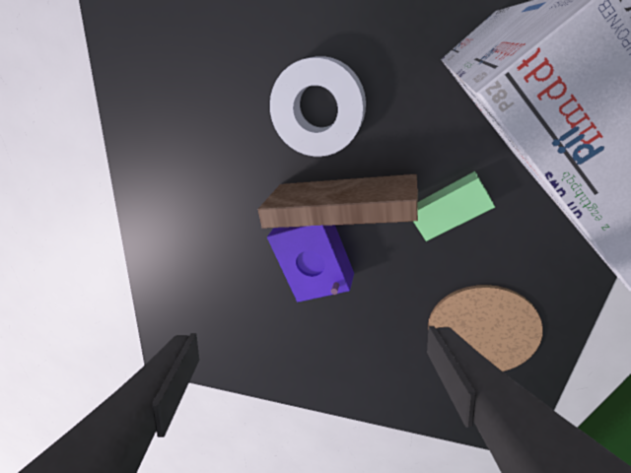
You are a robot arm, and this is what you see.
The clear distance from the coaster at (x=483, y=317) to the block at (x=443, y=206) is 6.0 cm.
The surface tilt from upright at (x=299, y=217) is 90°.
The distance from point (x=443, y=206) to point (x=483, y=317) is 11.3 cm.
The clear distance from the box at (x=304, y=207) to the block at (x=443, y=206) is 0.7 cm.
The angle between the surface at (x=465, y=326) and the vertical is 90°.
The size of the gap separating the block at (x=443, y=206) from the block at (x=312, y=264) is 6.2 cm.
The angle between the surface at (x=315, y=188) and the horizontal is 90°.
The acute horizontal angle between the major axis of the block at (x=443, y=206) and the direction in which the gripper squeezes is 35°.
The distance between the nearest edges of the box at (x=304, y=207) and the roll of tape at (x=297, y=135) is 2.5 cm.
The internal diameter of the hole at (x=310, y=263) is 2.4 cm.
